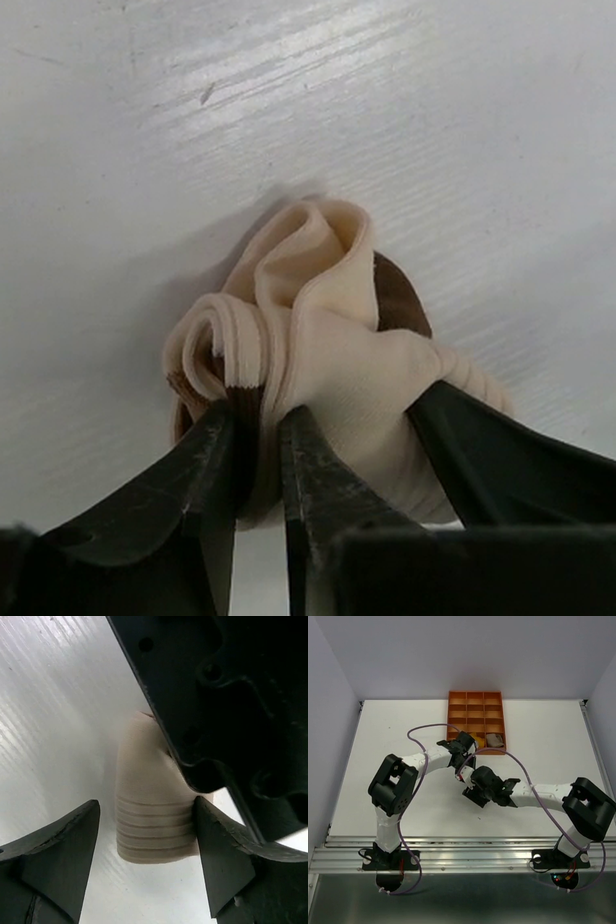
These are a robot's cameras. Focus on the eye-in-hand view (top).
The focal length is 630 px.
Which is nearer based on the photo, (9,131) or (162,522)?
(162,522)

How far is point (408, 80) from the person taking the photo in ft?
0.471

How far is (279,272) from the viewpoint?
0.144m

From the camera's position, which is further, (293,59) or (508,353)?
(508,353)

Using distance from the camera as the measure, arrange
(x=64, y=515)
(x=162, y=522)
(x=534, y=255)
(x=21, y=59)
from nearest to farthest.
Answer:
(x=162, y=522) < (x=21, y=59) < (x=64, y=515) < (x=534, y=255)

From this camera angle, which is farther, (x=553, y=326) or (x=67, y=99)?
(x=553, y=326)

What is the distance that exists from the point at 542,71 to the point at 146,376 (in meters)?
0.122

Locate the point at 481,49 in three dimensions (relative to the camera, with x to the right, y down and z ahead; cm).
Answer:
(3.9, -5.8, 14.8)

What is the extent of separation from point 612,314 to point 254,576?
0.160 meters

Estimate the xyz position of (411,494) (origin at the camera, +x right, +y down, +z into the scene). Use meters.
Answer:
(0.025, 0.046, 0.154)

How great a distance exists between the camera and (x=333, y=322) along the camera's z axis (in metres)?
0.140

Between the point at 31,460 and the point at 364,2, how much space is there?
0.129m

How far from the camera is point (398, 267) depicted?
0.171 metres

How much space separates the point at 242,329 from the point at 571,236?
4.63 inches

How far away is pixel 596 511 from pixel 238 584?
131 mm

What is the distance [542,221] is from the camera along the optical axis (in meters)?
0.188

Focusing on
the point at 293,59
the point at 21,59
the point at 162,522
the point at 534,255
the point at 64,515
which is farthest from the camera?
the point at 534,255

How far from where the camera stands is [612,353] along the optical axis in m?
0.247

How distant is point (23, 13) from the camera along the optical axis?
0.342 feet

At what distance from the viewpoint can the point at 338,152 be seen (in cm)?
14.5

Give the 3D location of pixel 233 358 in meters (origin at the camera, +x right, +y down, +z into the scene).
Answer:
(-0.016, 0.011, 0.131)

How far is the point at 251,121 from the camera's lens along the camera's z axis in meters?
0.132

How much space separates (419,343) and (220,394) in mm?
51
